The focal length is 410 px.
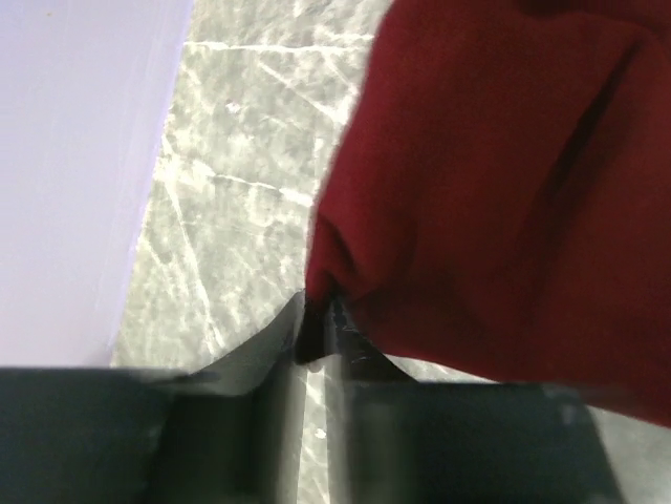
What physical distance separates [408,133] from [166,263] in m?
0.30

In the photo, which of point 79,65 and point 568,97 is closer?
point 568,97

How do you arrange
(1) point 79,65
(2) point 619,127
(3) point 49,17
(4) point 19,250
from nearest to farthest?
1. (2) point 619,127
2. (3) point 49,17
3. (1) point 79,65
4. (4) point 19,250

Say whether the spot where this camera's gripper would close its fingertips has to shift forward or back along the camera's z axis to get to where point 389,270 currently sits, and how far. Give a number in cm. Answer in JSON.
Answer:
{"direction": "forward", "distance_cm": 2.1}

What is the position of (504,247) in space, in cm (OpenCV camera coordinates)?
(7.3, -0.3, 17.4)

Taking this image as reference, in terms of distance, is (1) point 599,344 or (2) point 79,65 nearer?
(1) point 599,344

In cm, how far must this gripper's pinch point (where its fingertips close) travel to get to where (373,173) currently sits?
5.8

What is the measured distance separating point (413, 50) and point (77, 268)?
14.82 inches

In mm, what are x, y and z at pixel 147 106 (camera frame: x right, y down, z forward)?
(-170, -135, 371)

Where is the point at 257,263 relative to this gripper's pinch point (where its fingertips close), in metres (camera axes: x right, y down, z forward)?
(-0.053, -0.011, 0.165)

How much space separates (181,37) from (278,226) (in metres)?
0.21

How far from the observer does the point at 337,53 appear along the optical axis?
10.36 inches

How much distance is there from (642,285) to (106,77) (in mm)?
389

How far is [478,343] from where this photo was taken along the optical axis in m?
0.18

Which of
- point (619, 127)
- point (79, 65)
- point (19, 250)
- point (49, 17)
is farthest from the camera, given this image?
point (19, 250)

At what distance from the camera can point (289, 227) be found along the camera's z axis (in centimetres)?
29.4

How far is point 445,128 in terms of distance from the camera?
0.17 meters

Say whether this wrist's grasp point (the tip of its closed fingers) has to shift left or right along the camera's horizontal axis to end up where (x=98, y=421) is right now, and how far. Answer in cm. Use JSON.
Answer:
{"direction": "left", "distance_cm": 1.9}

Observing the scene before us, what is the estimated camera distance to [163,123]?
384 millimetres

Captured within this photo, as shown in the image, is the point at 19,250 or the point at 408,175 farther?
the point at 19,250

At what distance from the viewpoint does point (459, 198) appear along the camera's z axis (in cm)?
17.1

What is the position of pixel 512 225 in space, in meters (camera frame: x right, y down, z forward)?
(0.075, -0.012, 0.173)

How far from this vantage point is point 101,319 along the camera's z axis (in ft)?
1.45

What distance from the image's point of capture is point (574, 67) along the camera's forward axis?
161 millimetres

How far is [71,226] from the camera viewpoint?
0.37m

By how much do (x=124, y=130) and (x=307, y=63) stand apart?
194 millimetres

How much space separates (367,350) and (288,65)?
0.25m
